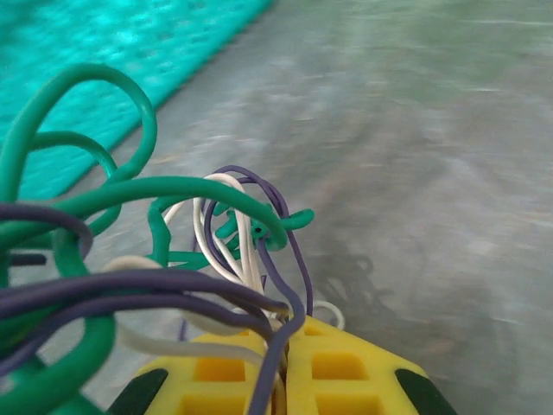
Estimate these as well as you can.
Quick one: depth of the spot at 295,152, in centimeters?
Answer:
~15.1 cm.
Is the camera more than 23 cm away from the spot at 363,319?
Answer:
No.
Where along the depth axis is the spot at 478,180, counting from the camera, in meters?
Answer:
~0.115 m.
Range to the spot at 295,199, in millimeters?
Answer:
~144 mm.
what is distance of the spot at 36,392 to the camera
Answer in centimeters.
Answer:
~3.9 cm.
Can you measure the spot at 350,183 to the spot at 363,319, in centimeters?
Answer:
~5.2 cm.
